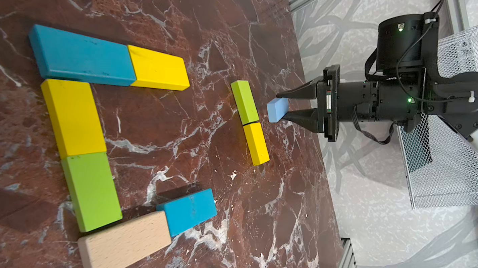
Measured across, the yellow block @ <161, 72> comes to 35 mm.
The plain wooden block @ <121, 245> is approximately 30 mm in width.
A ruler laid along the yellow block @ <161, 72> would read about 55 mm.
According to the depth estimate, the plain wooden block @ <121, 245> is 168 mm from the camera.
